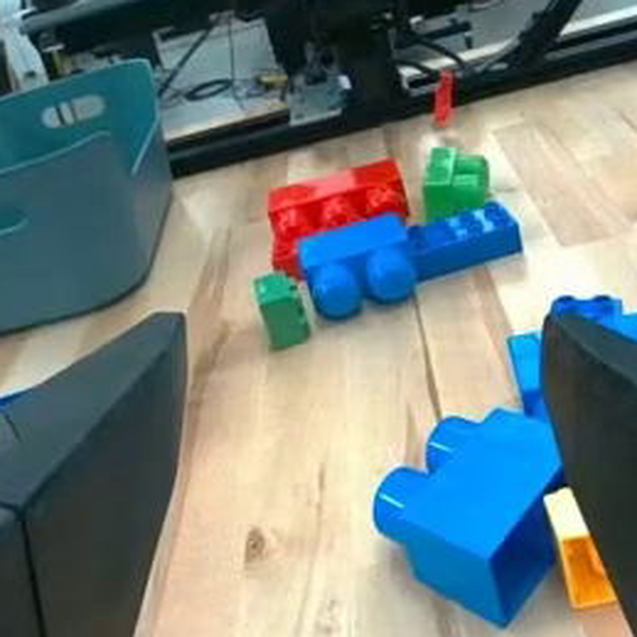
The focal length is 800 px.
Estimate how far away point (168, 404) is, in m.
0.094
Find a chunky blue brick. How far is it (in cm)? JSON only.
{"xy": [470, 237], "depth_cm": 46.5}
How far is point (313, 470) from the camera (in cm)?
35.1
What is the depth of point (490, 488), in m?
0.272
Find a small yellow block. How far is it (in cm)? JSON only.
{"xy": [586, 589], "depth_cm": 25.3}
